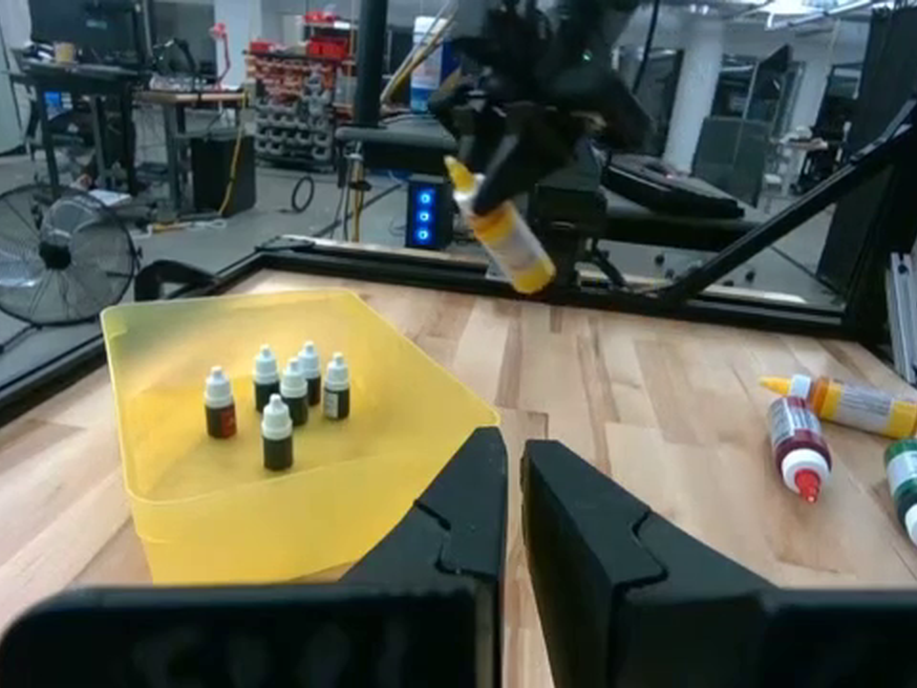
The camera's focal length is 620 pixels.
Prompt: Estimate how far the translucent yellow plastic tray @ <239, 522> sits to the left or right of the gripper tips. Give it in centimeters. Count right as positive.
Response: -12.3

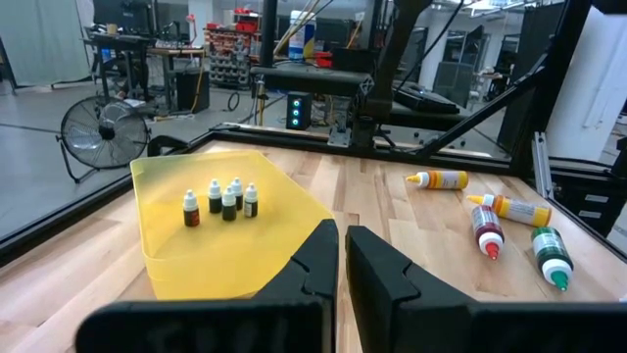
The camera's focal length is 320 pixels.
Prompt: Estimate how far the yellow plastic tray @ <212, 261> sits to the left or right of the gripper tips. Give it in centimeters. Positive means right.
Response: -11.1

